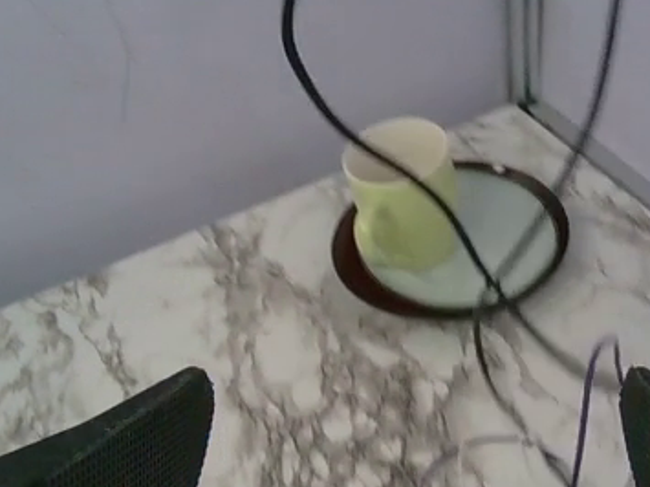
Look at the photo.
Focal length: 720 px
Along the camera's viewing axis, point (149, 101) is 27.3 inches out.
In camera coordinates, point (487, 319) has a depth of 22.2 inches.
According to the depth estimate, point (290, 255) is 26.5 inches from the camera.
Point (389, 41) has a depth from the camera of 29.4 inches.
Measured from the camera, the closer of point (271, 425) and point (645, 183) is point (271, 425).
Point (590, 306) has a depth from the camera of 21.7 inches.
